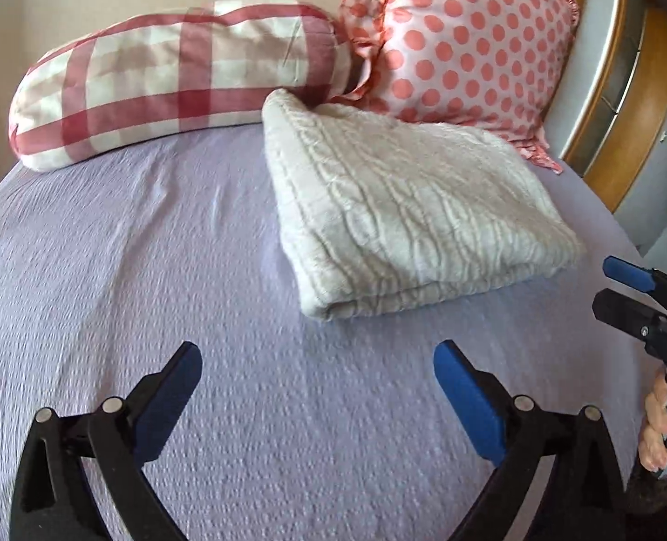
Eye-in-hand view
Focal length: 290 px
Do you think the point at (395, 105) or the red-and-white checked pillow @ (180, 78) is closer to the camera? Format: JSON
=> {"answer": "red-and-white checked pillow @ (180, 78)"}
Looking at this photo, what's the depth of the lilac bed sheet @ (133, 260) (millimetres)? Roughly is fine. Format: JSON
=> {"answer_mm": 154}
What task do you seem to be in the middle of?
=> Folding or tidying fabric on a bed
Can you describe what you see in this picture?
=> A folded cream cable-knit item lies on a lilac-covered bed in front of a checked pillow and a polka-dot pillow, with open gripper jaws in the foreground and part of another gripper and a hand at the right edge.
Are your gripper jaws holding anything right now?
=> No, they're empty.
